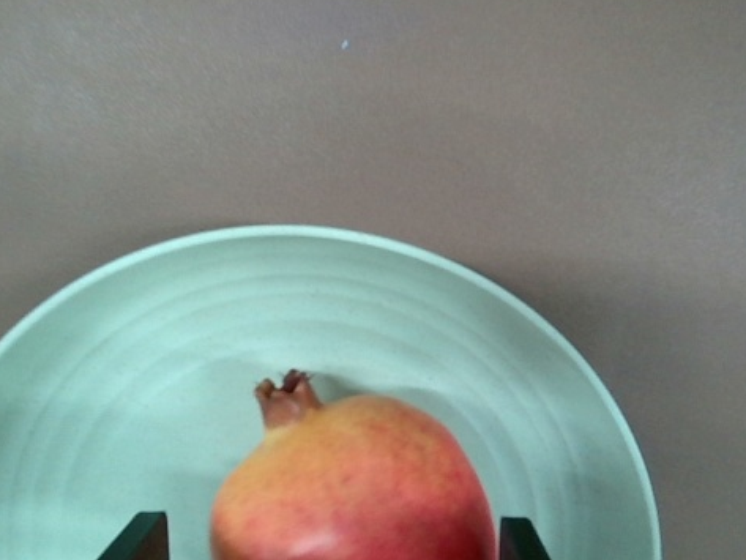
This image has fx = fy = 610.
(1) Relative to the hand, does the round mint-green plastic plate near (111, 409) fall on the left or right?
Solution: Confirmed: left.
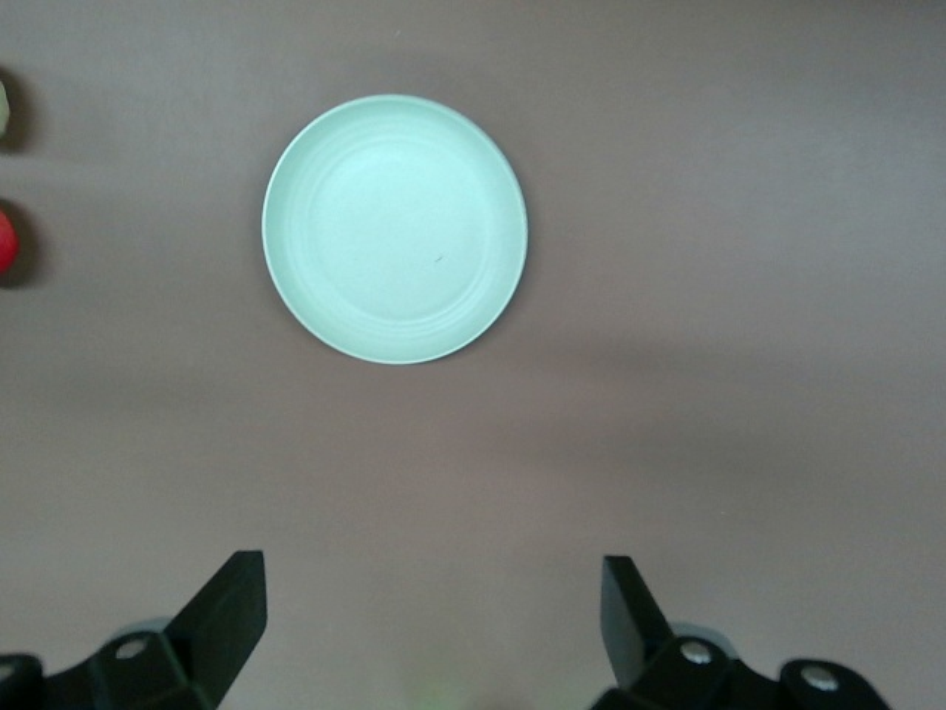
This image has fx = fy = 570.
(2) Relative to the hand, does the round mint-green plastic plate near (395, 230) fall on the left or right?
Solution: Confirmed: left.
